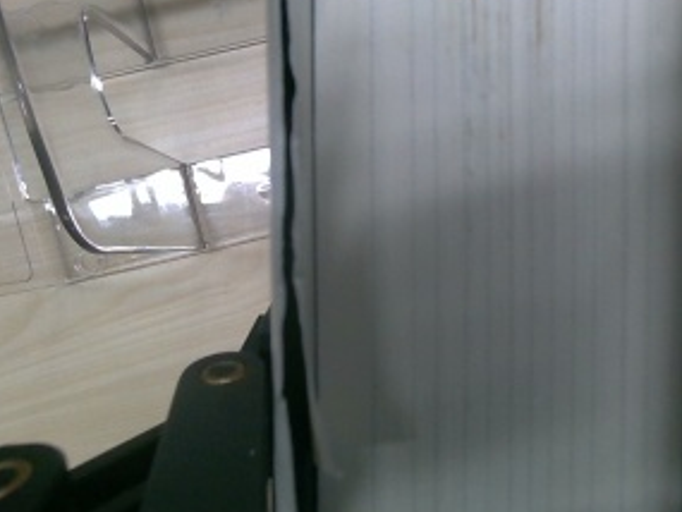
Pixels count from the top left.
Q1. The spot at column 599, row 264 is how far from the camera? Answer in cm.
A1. roughly 6.2 cm

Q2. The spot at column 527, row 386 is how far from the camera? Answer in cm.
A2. roughly 6.4 cm

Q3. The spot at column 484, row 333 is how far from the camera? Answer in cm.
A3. roughly 6.4 cm

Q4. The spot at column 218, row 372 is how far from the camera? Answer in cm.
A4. roughly 7.7 cm

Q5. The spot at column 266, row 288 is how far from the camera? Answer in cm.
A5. roughly 28.3 cm

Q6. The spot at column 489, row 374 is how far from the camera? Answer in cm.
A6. roughly 6.4 cm

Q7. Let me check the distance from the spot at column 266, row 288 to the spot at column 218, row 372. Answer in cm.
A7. roughly 20.7 cm

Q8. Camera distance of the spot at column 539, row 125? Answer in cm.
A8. roughly 6.2 cm

